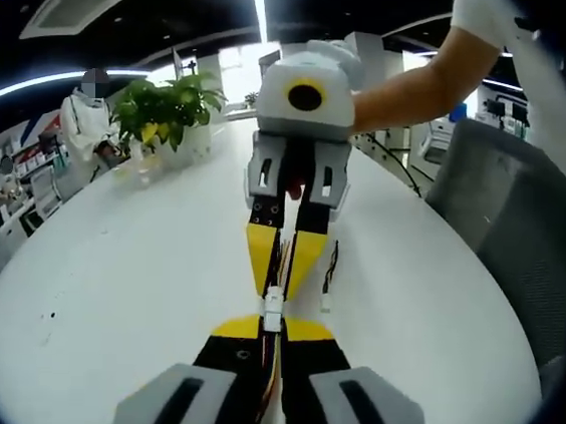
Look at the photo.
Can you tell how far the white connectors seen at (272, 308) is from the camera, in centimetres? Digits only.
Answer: 12.1
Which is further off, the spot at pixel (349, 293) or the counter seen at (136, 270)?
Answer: counter seen at (136, 270)
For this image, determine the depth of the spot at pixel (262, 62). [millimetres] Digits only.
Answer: 2459
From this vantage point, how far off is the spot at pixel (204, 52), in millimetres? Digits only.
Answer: 4020
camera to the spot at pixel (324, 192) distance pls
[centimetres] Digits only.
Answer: 15.6
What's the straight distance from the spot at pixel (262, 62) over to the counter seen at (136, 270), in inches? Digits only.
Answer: 123.7
